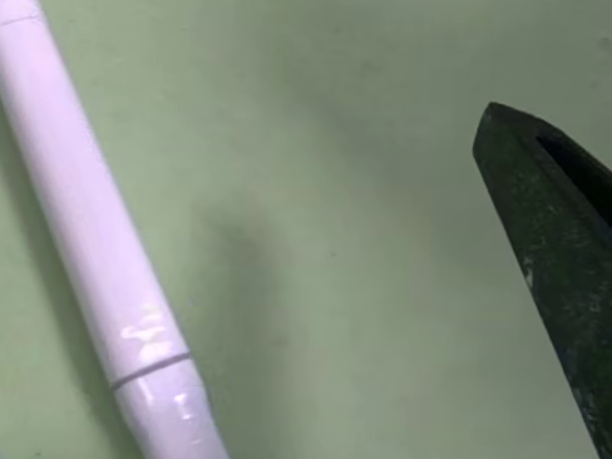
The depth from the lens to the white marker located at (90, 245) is 15.6 centimeters.
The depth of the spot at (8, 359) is 16.0 centimeters.
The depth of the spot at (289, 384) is 17.4 centimeters.
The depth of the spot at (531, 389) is 18.8 centimeters.
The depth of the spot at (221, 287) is 17.6 centimeters.
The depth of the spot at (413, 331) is 18.5 centimeters.
